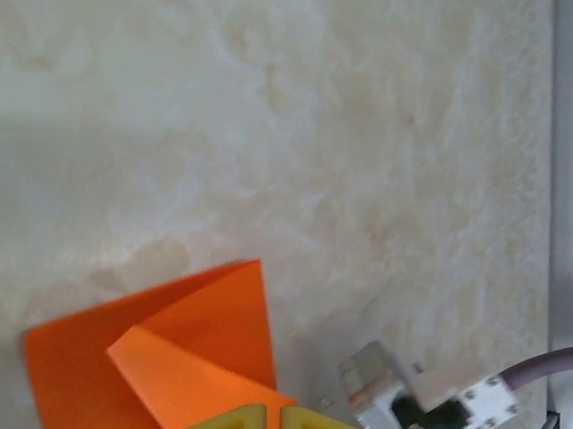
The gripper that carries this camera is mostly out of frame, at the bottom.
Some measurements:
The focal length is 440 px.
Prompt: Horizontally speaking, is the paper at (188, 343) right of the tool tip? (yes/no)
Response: no

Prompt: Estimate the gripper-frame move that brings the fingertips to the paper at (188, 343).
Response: left by 33 mm / down by 28 mm / forward by 70 mm

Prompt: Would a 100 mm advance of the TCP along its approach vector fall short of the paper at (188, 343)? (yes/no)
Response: no

